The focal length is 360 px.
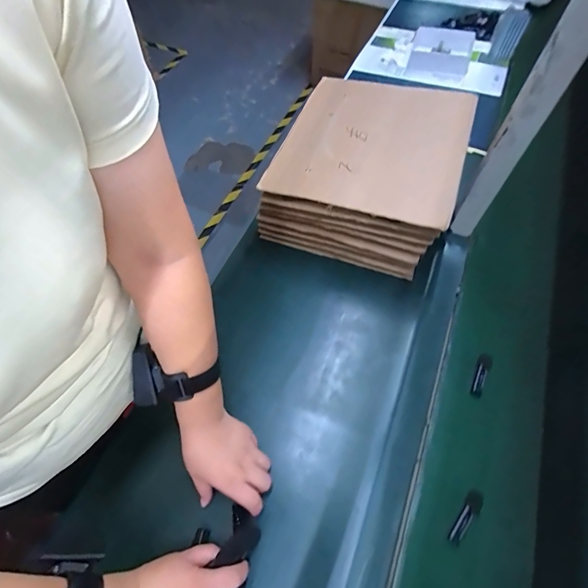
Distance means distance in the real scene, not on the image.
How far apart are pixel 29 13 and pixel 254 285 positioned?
52.7cm

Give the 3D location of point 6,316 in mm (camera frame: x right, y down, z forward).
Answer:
(-172, 14, 218)

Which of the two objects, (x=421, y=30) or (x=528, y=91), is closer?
(x=528, y=91)

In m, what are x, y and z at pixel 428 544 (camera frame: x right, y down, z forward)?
(0.235, 0.439, 0.638)

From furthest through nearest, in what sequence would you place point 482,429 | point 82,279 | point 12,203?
1. point 482,429
2. point 82,279
3. point 12,203

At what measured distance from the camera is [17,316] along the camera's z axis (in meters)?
0.22

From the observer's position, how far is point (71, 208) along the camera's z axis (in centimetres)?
23.0

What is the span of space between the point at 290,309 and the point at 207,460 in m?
0.30

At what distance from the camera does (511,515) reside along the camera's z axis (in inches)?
22.88

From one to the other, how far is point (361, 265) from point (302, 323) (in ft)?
0.51

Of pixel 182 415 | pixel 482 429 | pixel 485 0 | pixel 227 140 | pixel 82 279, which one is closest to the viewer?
pixel 82 279

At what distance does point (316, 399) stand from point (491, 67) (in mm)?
1003

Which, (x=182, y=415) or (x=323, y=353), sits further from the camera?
(x=323, y=353)

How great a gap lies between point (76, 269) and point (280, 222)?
0.44 m

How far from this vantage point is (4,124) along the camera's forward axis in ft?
0.59

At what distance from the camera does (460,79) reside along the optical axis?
0.98m

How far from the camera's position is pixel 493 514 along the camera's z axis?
0.60 metres

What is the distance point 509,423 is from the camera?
0.59m

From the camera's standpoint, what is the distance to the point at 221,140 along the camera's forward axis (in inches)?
80.97

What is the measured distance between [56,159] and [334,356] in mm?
461

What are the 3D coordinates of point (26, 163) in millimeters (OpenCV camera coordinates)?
(-145, -71, 197)

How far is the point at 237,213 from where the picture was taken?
69.24 inches

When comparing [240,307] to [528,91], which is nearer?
[528,91]
